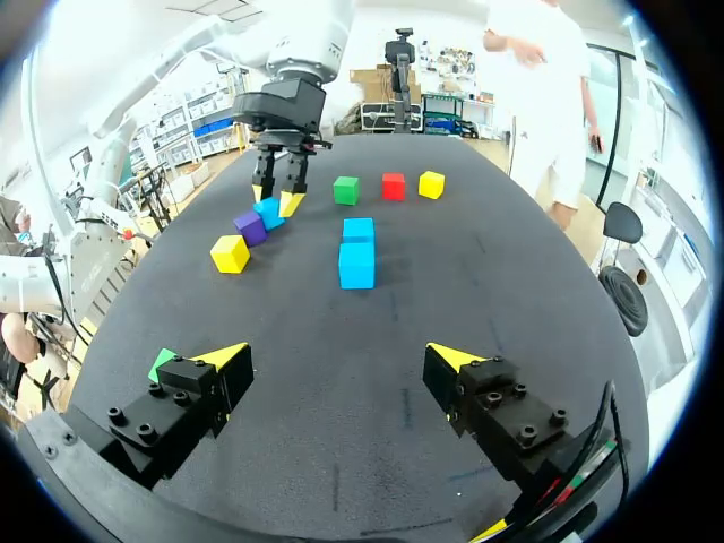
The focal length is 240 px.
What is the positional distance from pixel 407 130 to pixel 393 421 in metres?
2.745

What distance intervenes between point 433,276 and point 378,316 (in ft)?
0.232

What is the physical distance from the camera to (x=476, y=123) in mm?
3434

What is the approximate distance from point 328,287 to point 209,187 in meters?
0.426

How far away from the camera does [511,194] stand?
343 mm

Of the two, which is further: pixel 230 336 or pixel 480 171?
pixel 480 171

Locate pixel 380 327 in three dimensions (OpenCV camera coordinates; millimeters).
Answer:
(28, 52, 185)

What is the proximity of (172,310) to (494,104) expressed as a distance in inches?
208.49

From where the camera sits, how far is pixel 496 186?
0.363 meters

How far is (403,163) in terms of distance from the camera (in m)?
0.448

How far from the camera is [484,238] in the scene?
25.8cm

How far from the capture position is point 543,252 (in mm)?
230

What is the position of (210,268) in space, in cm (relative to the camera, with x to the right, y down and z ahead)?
(-16.2, 0.7, 25.5)

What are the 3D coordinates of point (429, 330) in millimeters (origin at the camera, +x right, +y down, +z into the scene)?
(67, 54, 178)

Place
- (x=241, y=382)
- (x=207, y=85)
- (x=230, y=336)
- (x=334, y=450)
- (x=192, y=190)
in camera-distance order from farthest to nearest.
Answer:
(x=207, y=85) → (x=192, y=190) → (x=230, y=336) → (x=334, y=450) → (x=241, y=382)

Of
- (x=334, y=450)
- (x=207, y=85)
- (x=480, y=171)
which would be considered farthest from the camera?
(x=207, y=85)

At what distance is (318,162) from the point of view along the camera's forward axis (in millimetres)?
480

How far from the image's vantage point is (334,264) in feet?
0.801

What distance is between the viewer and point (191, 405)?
0.050 m

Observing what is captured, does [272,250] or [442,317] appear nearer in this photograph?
[442,317]

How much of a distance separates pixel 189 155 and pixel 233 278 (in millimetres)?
4943

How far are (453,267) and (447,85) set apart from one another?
4.652 m
